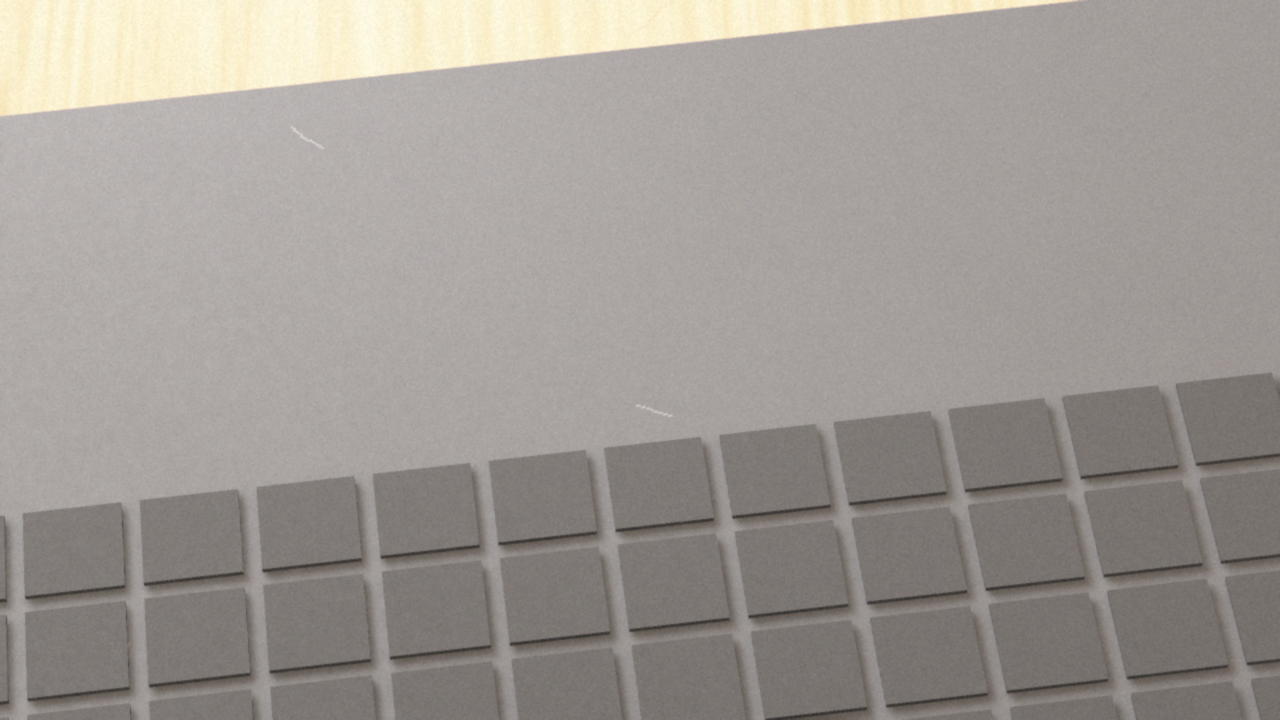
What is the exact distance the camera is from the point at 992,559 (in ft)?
1.894

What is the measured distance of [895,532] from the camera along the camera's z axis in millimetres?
581

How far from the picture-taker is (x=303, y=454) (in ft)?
1.948

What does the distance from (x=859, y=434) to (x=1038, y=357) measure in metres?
0.034

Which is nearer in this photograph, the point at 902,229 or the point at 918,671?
the point at 918,671

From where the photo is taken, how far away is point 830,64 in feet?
2.100

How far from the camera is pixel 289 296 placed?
0.613 meters

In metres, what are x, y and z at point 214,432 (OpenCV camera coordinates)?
(-0.070, 0.012, 0.597)

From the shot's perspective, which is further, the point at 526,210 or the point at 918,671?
the point at 526,210

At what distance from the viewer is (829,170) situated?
0.626m

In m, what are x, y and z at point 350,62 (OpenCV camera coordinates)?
(-0.053, -0.054, 0.659)

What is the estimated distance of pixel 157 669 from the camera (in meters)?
0.569

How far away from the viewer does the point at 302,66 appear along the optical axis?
658 mm

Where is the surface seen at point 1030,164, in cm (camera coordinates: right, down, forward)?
(6.8, -3.4, 62.6)

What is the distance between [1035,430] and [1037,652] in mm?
42

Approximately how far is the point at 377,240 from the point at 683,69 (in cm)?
6.4

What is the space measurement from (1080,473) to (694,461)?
0.206 ft

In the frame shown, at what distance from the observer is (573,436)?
595 mm

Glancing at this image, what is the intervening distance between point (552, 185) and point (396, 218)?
1.09 inches

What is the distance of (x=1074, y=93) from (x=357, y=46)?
0.131 meters
